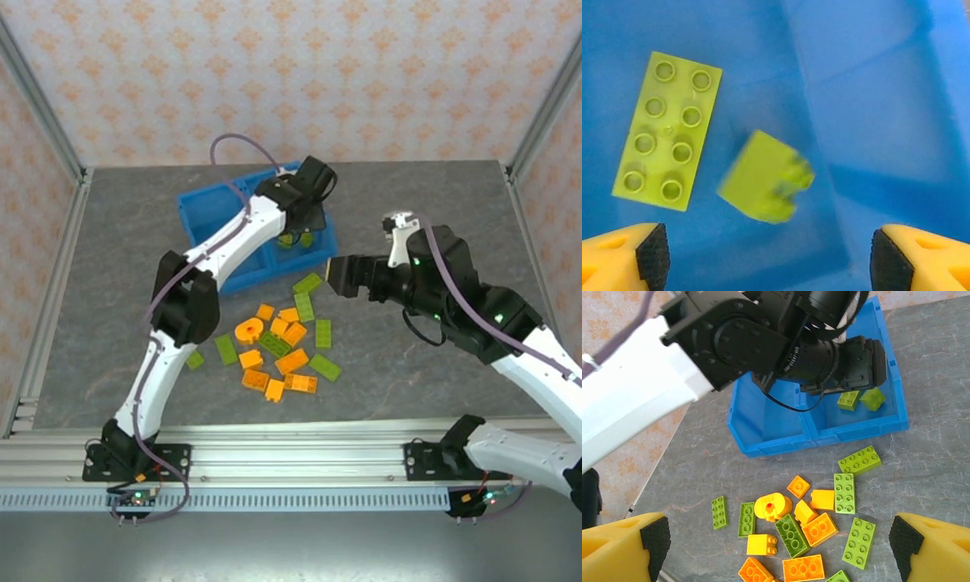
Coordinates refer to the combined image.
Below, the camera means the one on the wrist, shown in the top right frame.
how much further forward from the jaw tips to the flat green brick at column 667, row 128
Give it in inches. Round it.
3 in
In the approach direction, what's the distance between the fingertips and the small green brick at column 766, row 176? Give it in inches. Round it.
3 in
How far must the arm move sideways so the gripper is aligned with the flat green brick at column 667, row 128? Give it in inches. Round it.
left: 2 in
Check whether the end effector's approach axis comes within 0.6 in of the small green brick at column 766, row 176. Answer yes or no.
no
